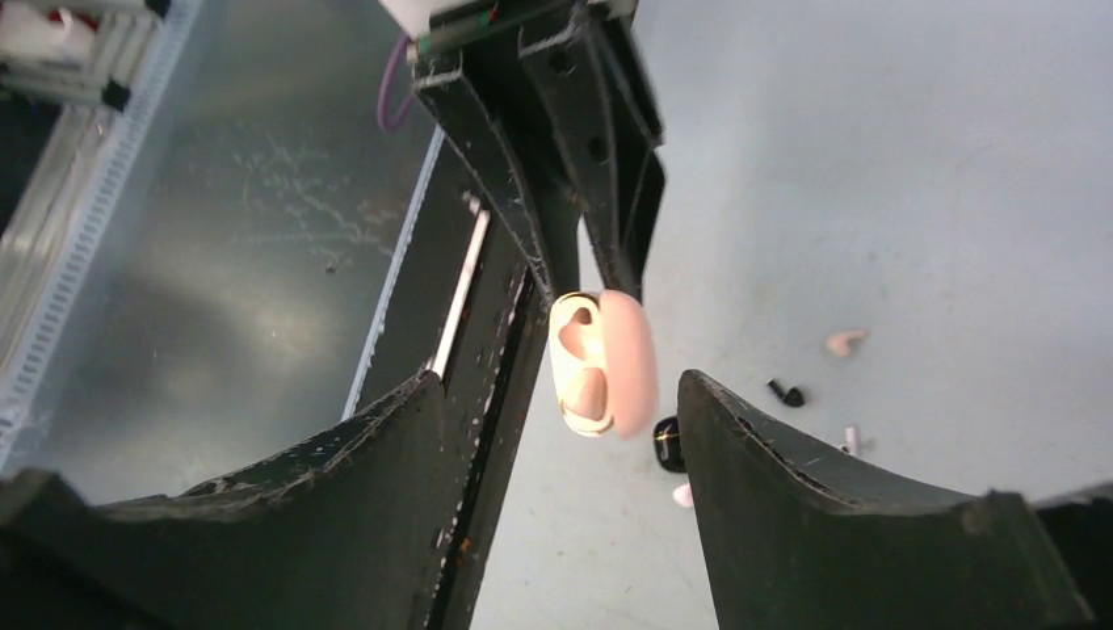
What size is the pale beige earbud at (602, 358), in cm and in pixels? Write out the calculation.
Actual size ≈ 4.7 cm
Edges: (596, 297), (610, 426)
Size in pixels = √((610 - 596)² + (426 - 297)²) = 130 px
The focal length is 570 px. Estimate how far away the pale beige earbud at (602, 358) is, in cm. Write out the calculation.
Distance from the camera = focal length · actual size / size in pixels = 570 · 4.7 / 130 = 20.6 cm
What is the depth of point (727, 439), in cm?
10.2
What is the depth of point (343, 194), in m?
0.55
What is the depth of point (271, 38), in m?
0.62
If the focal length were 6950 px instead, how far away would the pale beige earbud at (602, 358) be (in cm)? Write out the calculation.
Distance from the camera = focal length · actual size / size in pixels = 6950 · 4.7 / 130 = 251.3 cm
